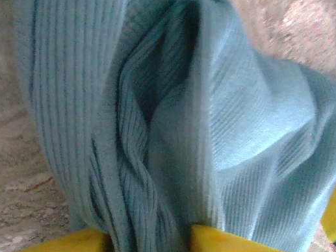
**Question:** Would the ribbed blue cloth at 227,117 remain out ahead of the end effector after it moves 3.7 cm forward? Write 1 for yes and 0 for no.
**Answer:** 0

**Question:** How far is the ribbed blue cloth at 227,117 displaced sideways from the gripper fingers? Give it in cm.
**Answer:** 3 cm to the right

